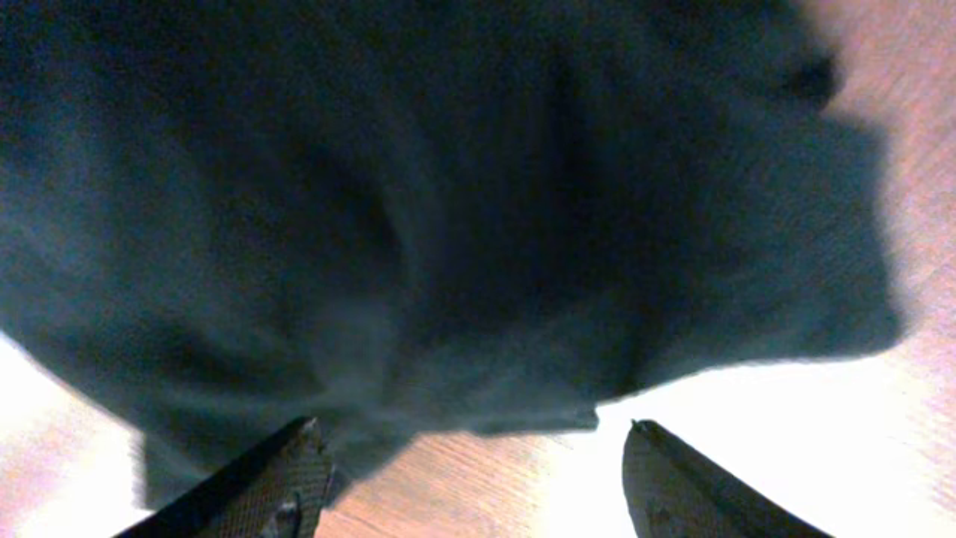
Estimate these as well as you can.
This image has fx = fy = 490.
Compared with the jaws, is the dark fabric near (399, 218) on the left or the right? For the dark fabric near (399, 218), it's left.
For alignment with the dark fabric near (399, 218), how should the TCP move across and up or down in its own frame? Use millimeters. Go 19 millimeters to the left and 31 millimeters up.
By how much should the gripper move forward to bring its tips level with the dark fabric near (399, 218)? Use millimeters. Roughly 47 millimeters.
